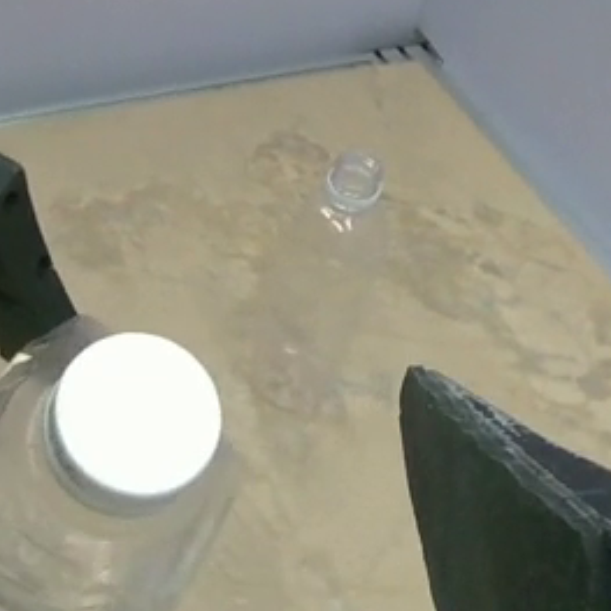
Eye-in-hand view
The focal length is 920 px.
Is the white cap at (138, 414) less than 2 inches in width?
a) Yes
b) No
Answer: a
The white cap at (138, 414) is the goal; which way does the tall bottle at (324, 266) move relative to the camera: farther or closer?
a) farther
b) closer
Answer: b
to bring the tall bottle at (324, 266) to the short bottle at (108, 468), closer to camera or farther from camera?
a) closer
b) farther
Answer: a
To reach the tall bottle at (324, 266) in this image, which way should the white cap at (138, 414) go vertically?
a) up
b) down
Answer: a
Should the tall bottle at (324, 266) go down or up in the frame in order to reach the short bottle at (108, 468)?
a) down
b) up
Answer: a
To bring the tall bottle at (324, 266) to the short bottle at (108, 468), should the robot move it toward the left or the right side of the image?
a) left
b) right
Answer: a
